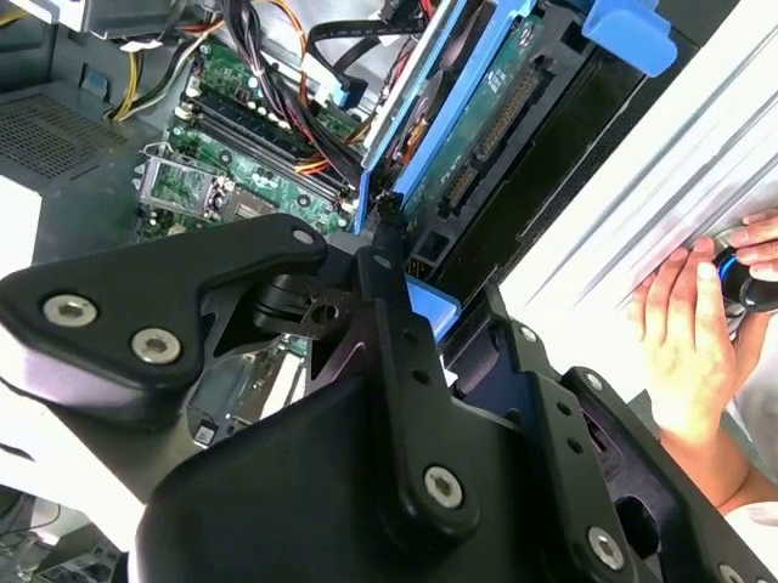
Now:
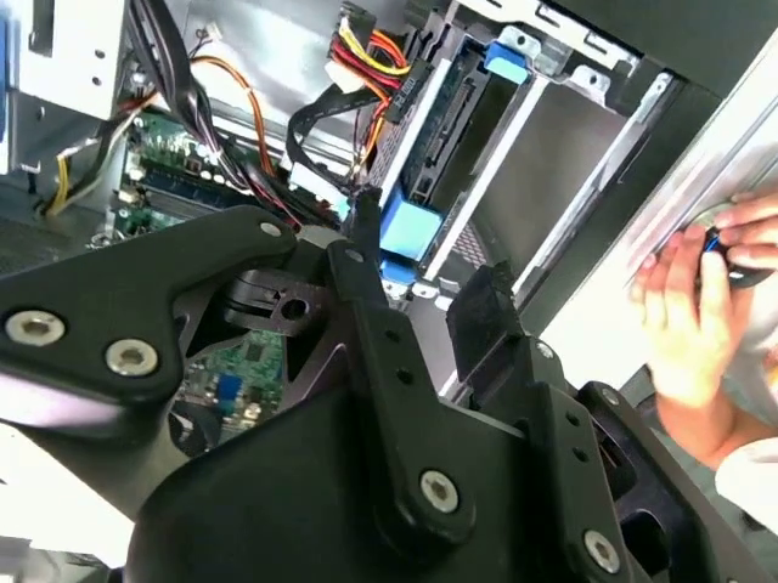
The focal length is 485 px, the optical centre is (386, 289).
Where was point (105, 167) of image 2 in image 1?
[169, 86]
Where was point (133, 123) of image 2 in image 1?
[198, 48]
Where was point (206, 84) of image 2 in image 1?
[267, 26]
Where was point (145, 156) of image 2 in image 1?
[204, 81]
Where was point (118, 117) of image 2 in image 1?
[187, 40]
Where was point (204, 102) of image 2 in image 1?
[255, 23]
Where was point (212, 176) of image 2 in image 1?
[256, 107]
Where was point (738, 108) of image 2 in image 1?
[771, 126]
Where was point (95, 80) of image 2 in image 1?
out of view
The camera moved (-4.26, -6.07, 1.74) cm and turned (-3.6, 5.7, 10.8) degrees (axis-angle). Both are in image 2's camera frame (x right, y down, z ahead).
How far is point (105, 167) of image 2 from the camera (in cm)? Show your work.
Match in image 1: (169, 86)
Lens distortion: small
Without the rotation = (169, 86) rotated by (3.6, -5.7, -10.8) degrees = (60, 90)
Parallax in y = 90 - 167 = -77 px
Pixels from centre = 90 - 289 = -199 px
Depth = (focal length * move down - pixels from centre * move ahead) / parallax = (485 * (-6.07) - (-199) * 1.74) / (-77) = (-2943.95 - (-346.26)) / (-77) = -2597.69 / (-77) = 33.7 cm
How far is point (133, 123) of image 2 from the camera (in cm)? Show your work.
Match in image 1: (198, 48)
Lens distortion: small
Without the rotation = (198, 48) rotated by (3.6, -5.7, -10.8) degrees = (84, 44)
Parallax in y = 44 - 123 = -79 px
Pixels from centre = 44 - 289 = -245 px
Depth = (focal length * move down - pixels from centre * move ahead) / parallax = (485 * (-6.07) - (-245) * 1.74) / (-79) = (-2943.95 - (-426.3)) / (-79) = -2517.65 / (-79) = 31.9 cm
